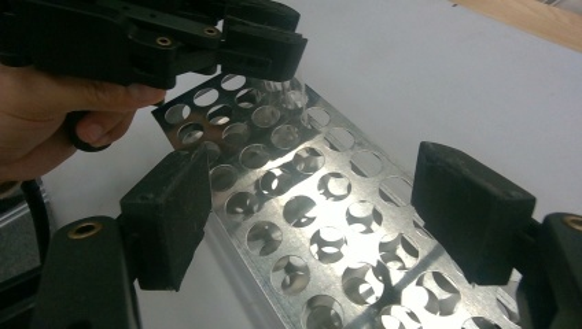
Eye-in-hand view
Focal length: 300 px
**Question:** Distance, the rack @ (302, 206) to the spot at pixel (354, 88)? Round it. Spell it out.
**Answer:** nineteen centimetres

**Question:** Need depth of the spot at pixel (298, 135) from the camera. Round it. Spell it out.
**Answer:** nineteen centimetres

**Question:** How much larger is the depth of the spot at pixel (301, 203) than that of the spot at pixel (430, 155)? Round it. Spell it out.
**Answer:** seven centimetres

**Question:** Checking: how far is the rack @ (302, 206) from my camera right now? Round it. Spell it out.
**Answer:** sixteen centimetres

**Question:** What's the camera's distance to the spot at pixel (343, 106)? Round it. Spell it out.
**Answer:** twenty-nine centimetres

**Question:** Which one's nearer, the spot at pixel (69, 69) or the spot at pixel (354, 88)?
**Answer:** the spot at pixel (69, 69)

